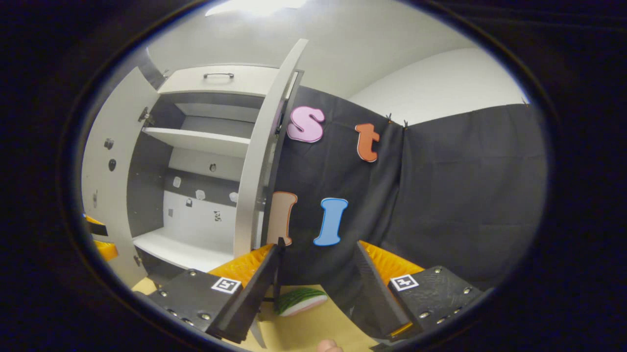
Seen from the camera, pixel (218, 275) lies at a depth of 0.07 metres.
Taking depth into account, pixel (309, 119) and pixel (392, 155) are 0.56 metres apart.
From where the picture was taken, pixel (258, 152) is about 0.14 metres away.
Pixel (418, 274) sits 0.07 metres from the camera.
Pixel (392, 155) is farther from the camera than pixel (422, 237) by 0.23 metres.
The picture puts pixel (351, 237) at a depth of 0.92 metres.
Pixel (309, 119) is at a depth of 0.76 metres.
